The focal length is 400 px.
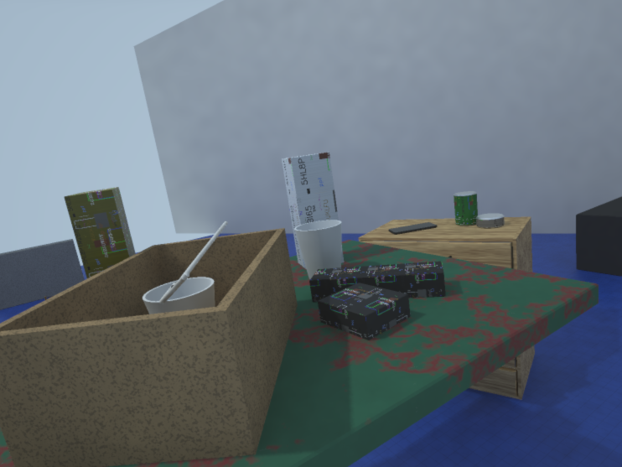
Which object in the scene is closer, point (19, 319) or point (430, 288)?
point (19, 319)

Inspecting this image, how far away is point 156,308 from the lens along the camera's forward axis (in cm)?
44.8

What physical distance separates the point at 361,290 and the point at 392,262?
229 mm

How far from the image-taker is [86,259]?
0.53m

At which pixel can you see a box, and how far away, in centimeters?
[364, 309], 46.4 centimeters

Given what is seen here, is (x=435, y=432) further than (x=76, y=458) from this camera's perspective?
Yes

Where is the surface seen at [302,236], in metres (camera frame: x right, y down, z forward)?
(-0.015, 0.005, 0.674)

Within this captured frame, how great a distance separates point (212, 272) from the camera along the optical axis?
1.917 feet

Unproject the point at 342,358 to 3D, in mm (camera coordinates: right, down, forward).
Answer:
(34, 135, 424)

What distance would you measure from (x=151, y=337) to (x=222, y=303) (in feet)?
0.18

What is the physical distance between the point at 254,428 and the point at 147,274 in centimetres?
31.3

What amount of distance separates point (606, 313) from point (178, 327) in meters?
1.93

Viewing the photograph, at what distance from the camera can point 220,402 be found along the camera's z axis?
0.29 metres

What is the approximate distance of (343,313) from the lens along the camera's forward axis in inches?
18.84

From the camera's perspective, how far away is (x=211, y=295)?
0.48 meters

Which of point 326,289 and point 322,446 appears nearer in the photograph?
point 322,446

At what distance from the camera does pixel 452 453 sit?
104.4 cm

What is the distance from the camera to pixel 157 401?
299 millimetres

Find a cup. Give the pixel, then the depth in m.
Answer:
(320,245), 0.668 m
